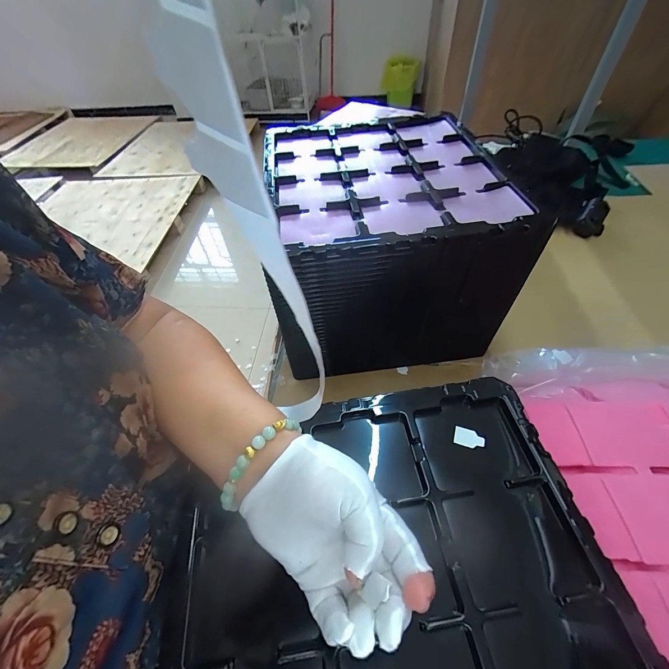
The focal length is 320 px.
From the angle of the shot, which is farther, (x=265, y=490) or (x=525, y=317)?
(x=525, y=317)

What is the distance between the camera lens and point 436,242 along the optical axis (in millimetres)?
344

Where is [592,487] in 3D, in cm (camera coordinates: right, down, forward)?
(25.2, 14.9, 31.2)

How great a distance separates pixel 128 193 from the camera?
218.1cm

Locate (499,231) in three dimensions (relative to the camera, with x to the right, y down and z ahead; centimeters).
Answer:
(17.7, -11.0, 34.3)

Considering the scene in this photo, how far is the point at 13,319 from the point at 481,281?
420 mm

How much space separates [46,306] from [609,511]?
0.466 meters

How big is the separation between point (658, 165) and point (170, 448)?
3.895 feet

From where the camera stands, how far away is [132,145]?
2.216 metres

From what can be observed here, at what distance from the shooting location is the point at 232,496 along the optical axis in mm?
216

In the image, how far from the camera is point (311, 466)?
19.8cm

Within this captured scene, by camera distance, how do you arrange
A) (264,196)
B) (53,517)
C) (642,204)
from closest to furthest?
(264,196), (53,517), (642,204)

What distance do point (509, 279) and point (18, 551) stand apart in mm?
477

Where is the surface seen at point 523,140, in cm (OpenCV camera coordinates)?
(51.7, -53.0, 87.2)

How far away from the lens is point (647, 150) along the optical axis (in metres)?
0.811

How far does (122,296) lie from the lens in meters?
0.260

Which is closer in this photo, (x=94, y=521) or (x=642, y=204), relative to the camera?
(x=94, y=521)

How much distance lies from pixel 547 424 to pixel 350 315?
0.861 ft

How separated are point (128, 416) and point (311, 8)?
7.253ft

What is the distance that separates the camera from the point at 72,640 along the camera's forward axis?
15.8cm

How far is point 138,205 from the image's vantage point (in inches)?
81.26

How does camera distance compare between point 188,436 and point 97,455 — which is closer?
point 97,455

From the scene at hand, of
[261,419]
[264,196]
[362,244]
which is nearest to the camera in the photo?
[264,196]
